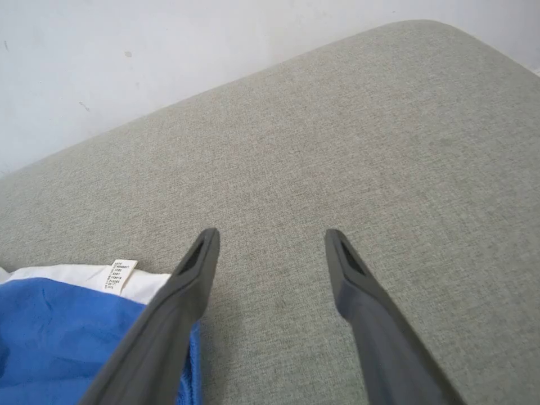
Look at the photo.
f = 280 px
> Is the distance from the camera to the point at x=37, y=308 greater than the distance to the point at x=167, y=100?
no
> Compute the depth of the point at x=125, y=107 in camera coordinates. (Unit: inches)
19.6 inches
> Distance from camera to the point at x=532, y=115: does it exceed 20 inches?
no
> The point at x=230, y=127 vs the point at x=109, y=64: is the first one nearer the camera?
yes
